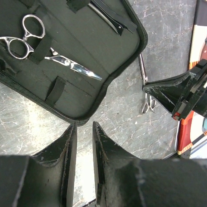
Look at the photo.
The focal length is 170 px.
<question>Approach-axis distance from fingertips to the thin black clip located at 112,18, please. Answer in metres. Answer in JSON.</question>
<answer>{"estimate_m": 0.168}</answer>
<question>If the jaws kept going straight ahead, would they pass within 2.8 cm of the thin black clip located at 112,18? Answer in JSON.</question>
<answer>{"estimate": false}</answer>
